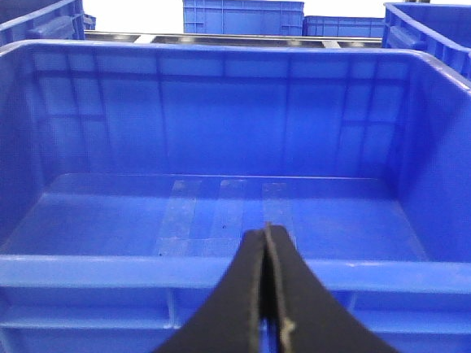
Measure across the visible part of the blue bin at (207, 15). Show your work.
Actual span ~ 31.1 cm
Edges: (183, 15), (303, 19)
Span in the image = sqrt((303 - 183)**2 + (19 - 15)**2) = 120 px
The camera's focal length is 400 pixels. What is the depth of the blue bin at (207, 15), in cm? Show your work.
Depth = focal length * actual span / span in the image = 400 * 31.1 / 120 = 103.7 cm
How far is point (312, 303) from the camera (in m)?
0.076
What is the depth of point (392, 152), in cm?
43.9
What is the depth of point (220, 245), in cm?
36.7
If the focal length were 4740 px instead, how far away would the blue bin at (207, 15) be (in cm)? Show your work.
Depth = focal length * actual span / span in the image = 4740 * 31.1 / 120 = 1228.5 cm
